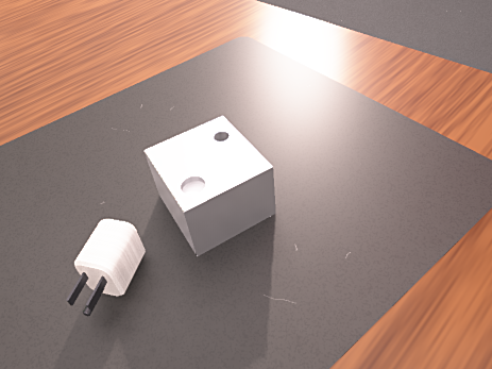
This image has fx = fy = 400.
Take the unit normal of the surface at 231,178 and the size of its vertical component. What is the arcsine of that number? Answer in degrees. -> 90
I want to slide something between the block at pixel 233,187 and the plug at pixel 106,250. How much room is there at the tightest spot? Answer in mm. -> 28
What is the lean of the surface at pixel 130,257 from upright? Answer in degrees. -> 0
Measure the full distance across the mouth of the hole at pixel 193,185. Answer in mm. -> 16
